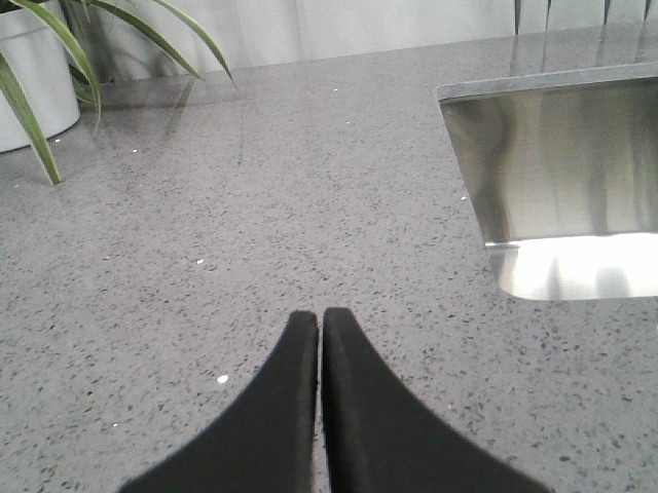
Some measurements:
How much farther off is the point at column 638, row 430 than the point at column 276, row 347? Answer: 7.8 cm.
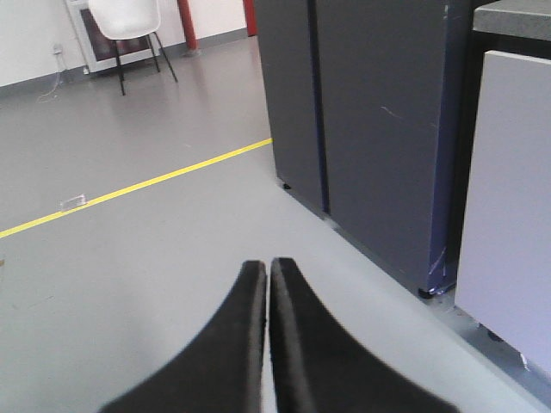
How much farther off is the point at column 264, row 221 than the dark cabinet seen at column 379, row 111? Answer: 58.4 cm.
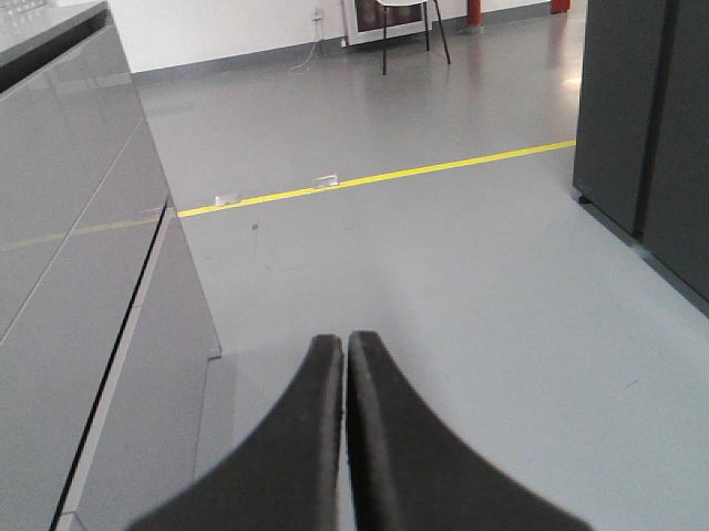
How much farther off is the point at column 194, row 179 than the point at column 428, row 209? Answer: 58.2 cm.
